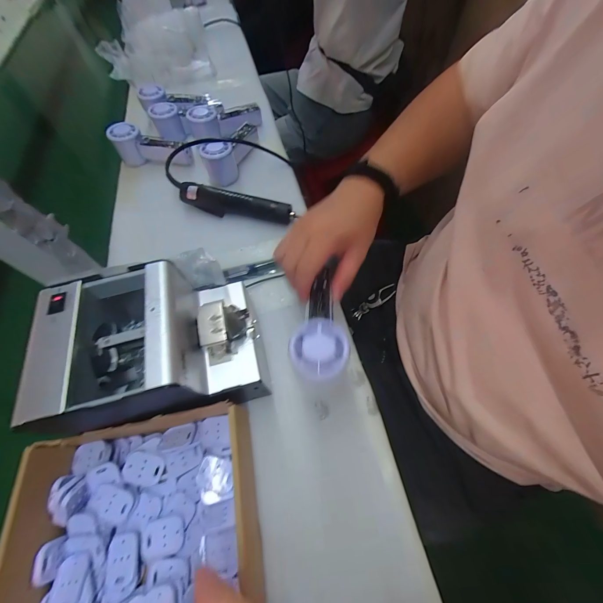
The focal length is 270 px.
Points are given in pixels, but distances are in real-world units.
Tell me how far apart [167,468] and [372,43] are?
2.921 feet

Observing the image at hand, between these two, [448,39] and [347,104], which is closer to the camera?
[347,104]

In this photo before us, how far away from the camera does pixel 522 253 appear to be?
21.9 cm

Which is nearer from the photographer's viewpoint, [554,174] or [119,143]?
[554,174]

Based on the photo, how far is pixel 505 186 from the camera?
0.721ft

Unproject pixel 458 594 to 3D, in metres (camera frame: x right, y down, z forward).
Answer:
(0.596, 1.112, 1.037)

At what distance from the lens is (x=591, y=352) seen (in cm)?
17.9

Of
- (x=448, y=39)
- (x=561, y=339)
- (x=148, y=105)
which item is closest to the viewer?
(x=561, y=339)

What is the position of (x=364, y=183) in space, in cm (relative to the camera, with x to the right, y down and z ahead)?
(6.9, -13.0, 30.1)

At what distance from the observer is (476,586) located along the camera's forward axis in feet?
3.413

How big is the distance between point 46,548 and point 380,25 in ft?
3.232

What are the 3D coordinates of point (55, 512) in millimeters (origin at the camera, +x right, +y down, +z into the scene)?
(-233, 200, 259)

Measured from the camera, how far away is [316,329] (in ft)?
0.883

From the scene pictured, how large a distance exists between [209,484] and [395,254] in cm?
42.4

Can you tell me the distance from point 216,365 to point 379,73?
0.836m

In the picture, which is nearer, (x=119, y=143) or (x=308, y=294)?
(x=308, y=294)

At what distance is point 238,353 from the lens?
0.940ft

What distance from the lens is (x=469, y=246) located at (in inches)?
10.19

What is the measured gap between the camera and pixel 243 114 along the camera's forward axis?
579mm

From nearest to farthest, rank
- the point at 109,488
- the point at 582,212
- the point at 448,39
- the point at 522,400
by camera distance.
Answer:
the point at 582,212 < the point at 522,400 < the point at 109,488 < the point at 448,39

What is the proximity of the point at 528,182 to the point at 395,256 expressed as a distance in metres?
0.278

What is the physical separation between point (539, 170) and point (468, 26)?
116.3 cm

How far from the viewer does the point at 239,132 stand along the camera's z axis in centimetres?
54.0
